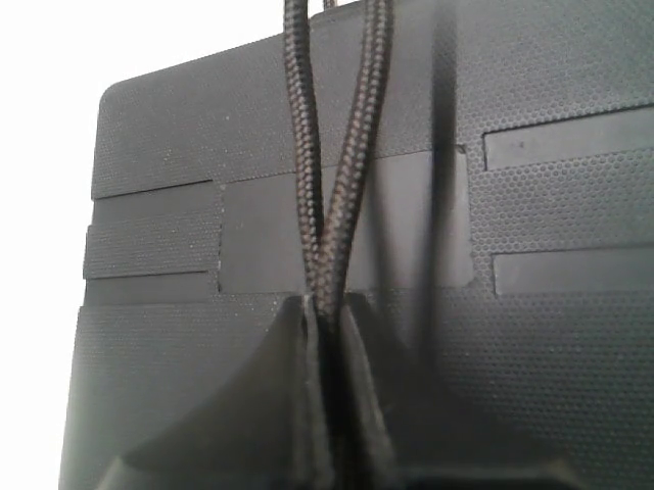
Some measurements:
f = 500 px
(1) the depth at the surface at (359, 55)?
A: 4.6 centimeters
B: 18.4 centimeters
C: 11.6 centimeters
D: 7.3 centimeters
Solution: B
(2) how much further is the surface at (252, 341) than the surface at (426, 293) from the cam
A: 11.7 centimeters
B: 2.8 centimeters
C: 5.7 centimeters
D: 1.3 centimeters
Solution: B
(3) Looking at this photo, what's the depth of the surface at (461, 333)?
A: 3.3 centimeters
B: 8.9 centimeters
C: 5.4 centimeters
D: 14.8 centimeters
Solution: D
(4) Distance of the surface at (144, 216) from the lens?
A: 22.3 centimeters
B: 37.2 centimeters
Solution: A
(5) depth from camera for the surface at (447, 256)
A: 15.4 centimeters
B: 7.2 centimeters
Solution: A
(6) In this picture, how far from the camera is the surface at (565, 242)?
A: 23.8 centimeters
B: 8.1 centimeters
C: 40.9 centimeters
D: 13.9 centimeters
Solution: D
